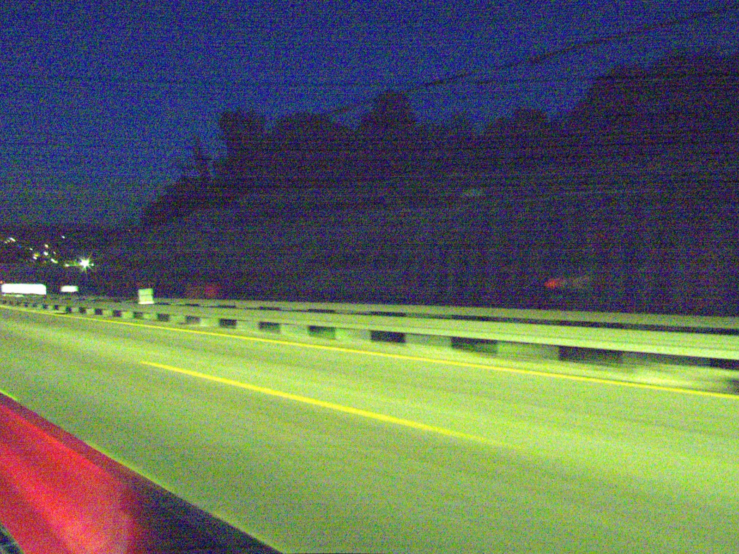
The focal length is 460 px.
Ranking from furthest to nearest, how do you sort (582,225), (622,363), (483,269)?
(483,269)
(582,225)
(622,363)

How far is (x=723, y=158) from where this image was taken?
186 ft

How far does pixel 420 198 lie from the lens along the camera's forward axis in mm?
75885

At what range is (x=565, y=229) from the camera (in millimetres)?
49967

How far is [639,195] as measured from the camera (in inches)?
1832

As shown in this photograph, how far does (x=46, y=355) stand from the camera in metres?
9.37

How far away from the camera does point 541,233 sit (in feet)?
169

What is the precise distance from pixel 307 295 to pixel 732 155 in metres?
56.0

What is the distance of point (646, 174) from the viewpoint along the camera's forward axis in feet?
198

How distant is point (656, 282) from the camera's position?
4521cm

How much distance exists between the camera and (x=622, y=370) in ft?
24.3

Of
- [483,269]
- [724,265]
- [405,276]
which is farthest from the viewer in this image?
[405,276]

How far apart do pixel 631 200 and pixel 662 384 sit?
17.6 metres

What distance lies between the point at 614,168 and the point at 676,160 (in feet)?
22.0

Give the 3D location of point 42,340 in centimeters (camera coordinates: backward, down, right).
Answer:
(-1186, 168, -883)

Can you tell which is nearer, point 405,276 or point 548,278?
point 548,278

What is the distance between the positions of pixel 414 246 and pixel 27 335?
5143cm

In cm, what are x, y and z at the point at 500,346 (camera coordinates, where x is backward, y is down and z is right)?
(-979, 140, 270)

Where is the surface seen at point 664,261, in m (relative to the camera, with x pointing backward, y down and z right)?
(-45.05, -1.47, 27.41)

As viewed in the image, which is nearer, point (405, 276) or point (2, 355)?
point (2, 355)

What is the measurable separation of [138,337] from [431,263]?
48.5 m

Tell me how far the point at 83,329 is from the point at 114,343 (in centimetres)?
468

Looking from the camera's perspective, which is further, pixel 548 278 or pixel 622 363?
pixel 548 278
